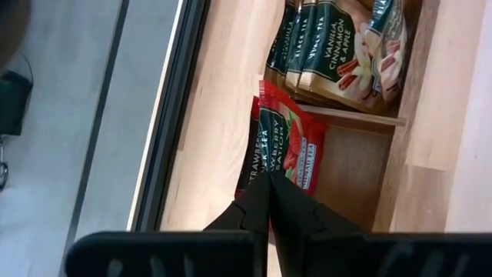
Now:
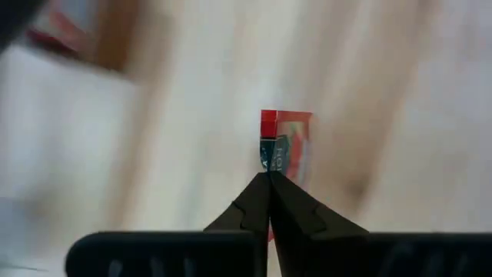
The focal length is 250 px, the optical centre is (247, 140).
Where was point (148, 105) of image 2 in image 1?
out of view
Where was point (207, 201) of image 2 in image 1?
out of view
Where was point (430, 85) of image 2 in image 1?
out of view
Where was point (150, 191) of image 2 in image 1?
out of view
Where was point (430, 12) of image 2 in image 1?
out of view
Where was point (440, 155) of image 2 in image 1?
out of view
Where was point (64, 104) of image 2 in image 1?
hidden
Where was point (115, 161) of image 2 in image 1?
out of view
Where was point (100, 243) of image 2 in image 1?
on the gripper
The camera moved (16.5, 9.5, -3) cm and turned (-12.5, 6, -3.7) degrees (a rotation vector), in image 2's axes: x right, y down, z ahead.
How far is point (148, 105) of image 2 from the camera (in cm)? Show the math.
Match in image 1: out of view, so can't triangulate
Estimated depth ≈ 22.1 cm
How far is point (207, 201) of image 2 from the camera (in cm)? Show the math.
Match in image 1: out of view, so can't triangulate
Estimated depth ≈ 20.8 cm
